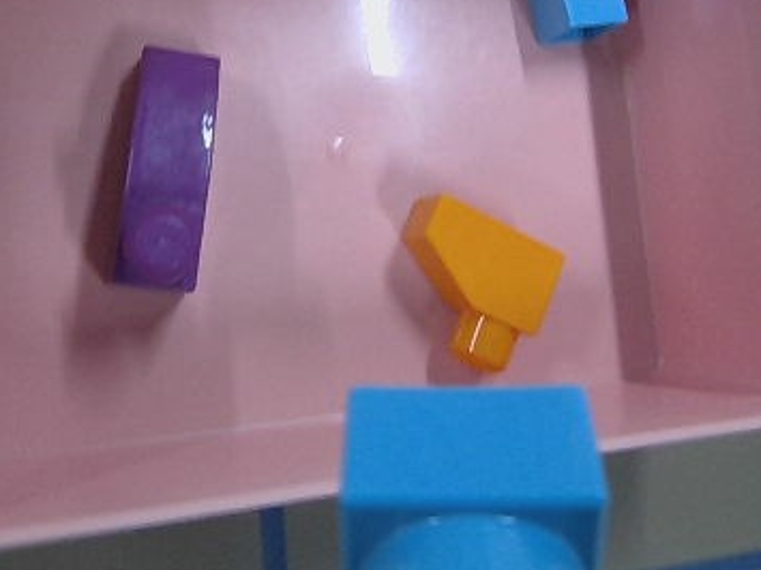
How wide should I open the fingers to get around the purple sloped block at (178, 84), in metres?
Approximately 0.029m.

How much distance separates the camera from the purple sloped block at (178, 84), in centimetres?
About 39.3cm from the camera.

